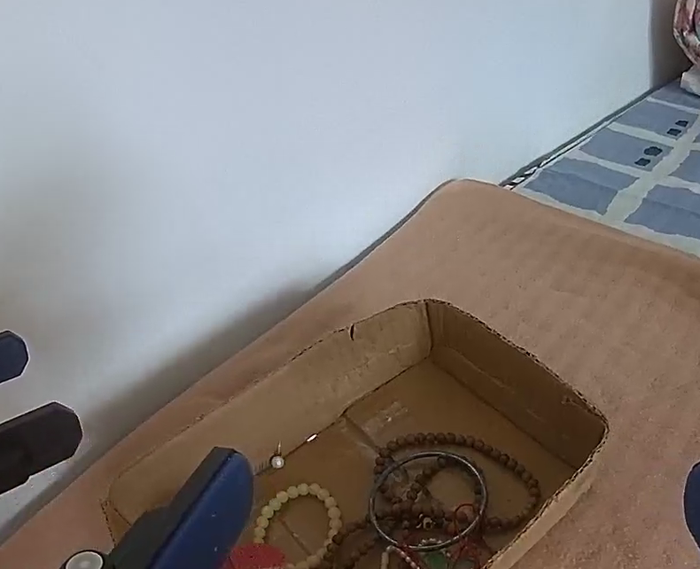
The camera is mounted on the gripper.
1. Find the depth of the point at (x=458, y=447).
33.6 centimetres.
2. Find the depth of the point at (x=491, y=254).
50.7 centimetres.
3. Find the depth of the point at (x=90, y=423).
39.9 centimetres.
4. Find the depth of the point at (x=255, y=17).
37.8 centimetres.
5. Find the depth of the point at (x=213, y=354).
46.5 centimetres.
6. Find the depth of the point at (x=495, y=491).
30.4 centimetres.
